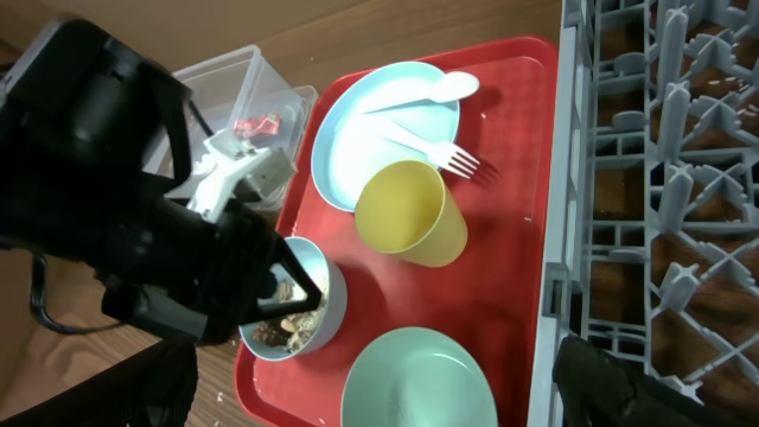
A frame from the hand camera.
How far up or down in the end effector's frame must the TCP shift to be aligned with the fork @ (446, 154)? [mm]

down: 27

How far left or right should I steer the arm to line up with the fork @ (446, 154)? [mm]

right: 63

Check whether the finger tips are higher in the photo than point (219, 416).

yes

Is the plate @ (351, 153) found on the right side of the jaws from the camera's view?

no

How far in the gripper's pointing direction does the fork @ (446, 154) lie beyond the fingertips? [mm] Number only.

272

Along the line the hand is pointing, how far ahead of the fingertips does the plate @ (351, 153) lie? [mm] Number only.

369

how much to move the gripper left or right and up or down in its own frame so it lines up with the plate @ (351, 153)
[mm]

left: 31, down: 54

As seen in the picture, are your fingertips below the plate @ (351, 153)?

yes

